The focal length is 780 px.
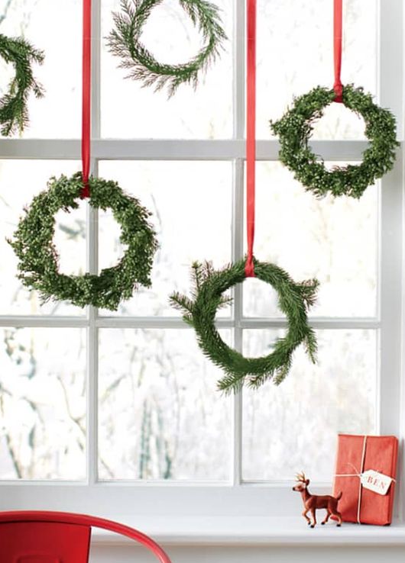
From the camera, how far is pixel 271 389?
1.92m

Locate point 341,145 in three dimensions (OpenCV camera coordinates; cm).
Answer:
(34, -33, 187)

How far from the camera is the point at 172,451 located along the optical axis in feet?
6.36

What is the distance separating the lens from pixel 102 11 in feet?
6.23

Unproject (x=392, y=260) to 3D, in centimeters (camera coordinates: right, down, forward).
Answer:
(46, -5, 188)

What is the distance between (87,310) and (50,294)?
0.51 feet

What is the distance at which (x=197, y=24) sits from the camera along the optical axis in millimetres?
1848

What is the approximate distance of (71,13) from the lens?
192 centimetres

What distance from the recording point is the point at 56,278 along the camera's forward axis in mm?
1762

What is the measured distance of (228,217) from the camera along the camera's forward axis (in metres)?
1.91

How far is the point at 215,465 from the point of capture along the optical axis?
6.37 feet

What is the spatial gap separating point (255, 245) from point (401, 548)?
768 mm

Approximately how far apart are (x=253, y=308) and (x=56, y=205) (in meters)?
0.53

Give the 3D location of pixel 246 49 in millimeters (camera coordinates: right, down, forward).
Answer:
(105, -556, 1848)

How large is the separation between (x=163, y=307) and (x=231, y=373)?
255mm

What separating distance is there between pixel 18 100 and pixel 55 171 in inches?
8.1

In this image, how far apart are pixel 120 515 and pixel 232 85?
108cm

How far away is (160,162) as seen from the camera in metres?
1.91
